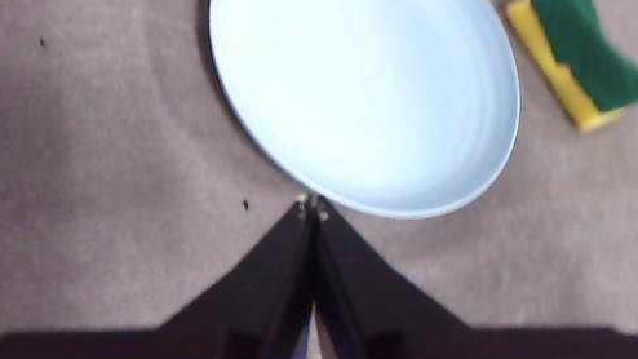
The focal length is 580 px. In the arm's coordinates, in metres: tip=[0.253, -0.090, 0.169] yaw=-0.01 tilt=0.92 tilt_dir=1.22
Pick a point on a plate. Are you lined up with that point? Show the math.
Plate: pixel (367, 70)
Going straight down, the gripper lands at: (164, 332)
Offset right in the image: about 0.103 m
Offset up in the image: about 0.151 m
Image right, in the arm's axes = (cos(yaw), sin(yaw)) = (cos(-0.01), sin(-0.01)) = (1.000, -0.010)
Image up, in the arm's axes = (-sin(yaw), cos(yaw)) = (0.010, 1.000)
Move = offset right * image right + offset up * image up = 0.103 * (1.000, -0.010) + 0.151 * (0.010, 1.000) = (0.105, 0.150) m
New position = tip + move = (0.253, -0.090) + (0.105, 0.150) = (0.358, 0.060) m
Distance to move = sqrt(0.105^2 + 0.150^2) = 0.183 m
Lined up (within 0.02 m)? 0.183 >= 0.02, so no
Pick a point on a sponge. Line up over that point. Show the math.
Sponge: pixel (593, 78)
Going straight down, the gripper lands at: (164, 332)
Offset right in the image: about 0.278 m
Offset up in the image: about 0.177 m
Image right, in the arm's axes = (cos(yaw), sin(yaw)) = (cos(-0.01), sin(-0.01)) = (1.000, -0.010)
Image up, in the arm's axes = (-sin(yaw), cos(yaw)) = (0.010, 1.000)
Move = offset right * image right + offset up * image up = 0.278 * (1.000, -0.010) + 0.177 * (0.010, 1.000) = (0.280, 0.174) m
New position = tip + move = (0.253, -0.090) + (0.280, 0.174) = (0.533, 0.084) m
Distance to move = sqrt(0.280^2 + 0.174^2) = 0.330 m
Lined up before moving (within 0.02 m)? 0.330 >= 0.02, so no
